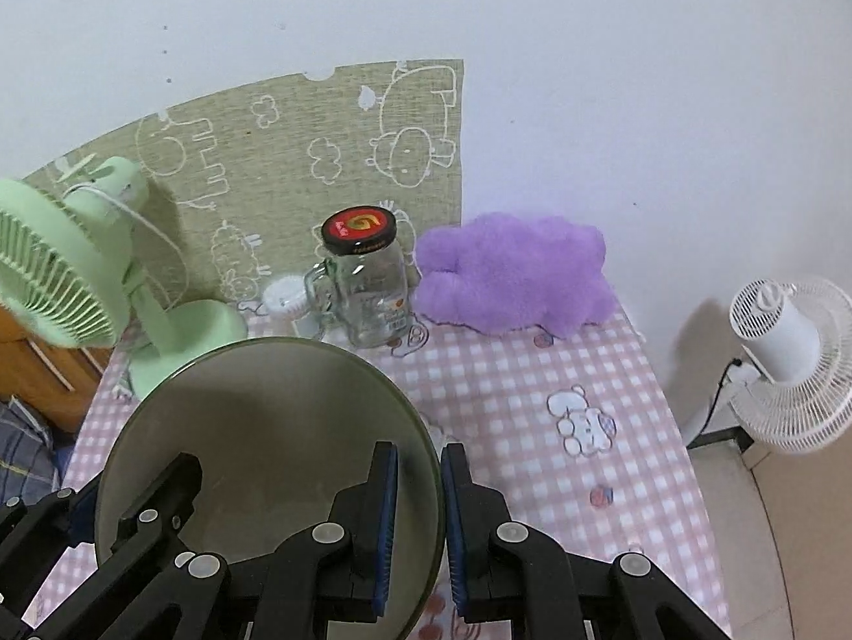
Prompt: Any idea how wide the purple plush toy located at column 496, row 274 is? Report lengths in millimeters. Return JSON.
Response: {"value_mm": 123}

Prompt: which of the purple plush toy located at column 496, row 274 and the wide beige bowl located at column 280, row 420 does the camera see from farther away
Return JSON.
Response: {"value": "purple plush toy"}

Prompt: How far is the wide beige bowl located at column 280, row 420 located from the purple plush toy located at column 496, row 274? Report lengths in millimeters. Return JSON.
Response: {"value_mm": 315}

